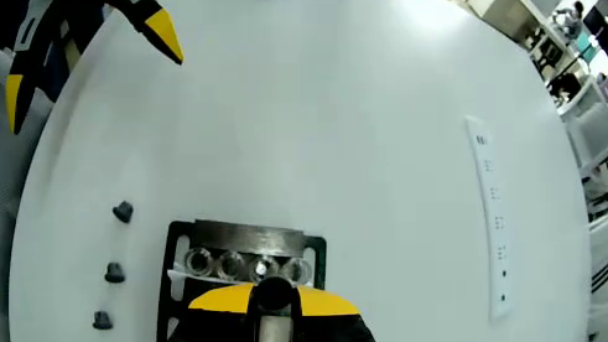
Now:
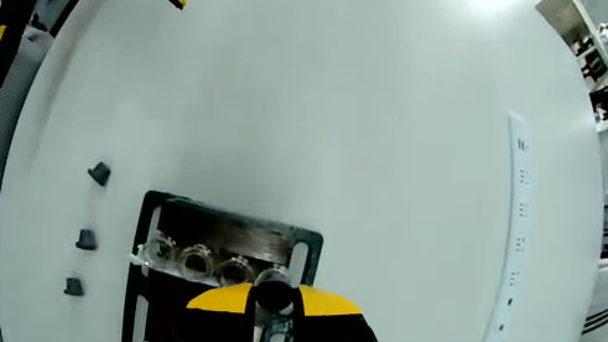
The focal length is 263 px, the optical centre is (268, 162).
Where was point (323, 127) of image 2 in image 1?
[310, 152]
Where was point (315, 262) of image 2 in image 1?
[323, 261]
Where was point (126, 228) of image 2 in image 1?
[152, 258]
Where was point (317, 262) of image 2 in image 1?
[325, 261]
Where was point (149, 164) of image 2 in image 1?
[168, 198]
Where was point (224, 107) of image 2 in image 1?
[227, 145]
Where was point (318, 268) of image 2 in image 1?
[326, 266]
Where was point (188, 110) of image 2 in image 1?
[197, 151]
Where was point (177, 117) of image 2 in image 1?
[188, 157]
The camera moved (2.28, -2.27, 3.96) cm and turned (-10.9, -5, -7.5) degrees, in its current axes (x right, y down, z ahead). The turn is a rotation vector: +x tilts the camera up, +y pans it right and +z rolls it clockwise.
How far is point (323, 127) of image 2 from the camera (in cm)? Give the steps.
In image 1: (310, 152)
Lens distortion: small
With the camera's turn undone = (310, 152) rotated by (10.9, 5, 7.5) degrees = (340, 108)
Shift in y = 108 - 127 = -19 px
Pixels from centre = 108 - 162 = -54 px
Depth = (focal length * move down - pixels from centre * move ahead) / shift = (263 * (-2.27) - (-54) * 3.96) / (-19) = (-597.01 - (-213.84)) / (-19) = -383.17 / (-19) = 20.2 cm
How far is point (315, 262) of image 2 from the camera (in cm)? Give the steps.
In image 1: (323, 261)
Lens distortion: too large to triangulate
Depth ~ 18.4 cm
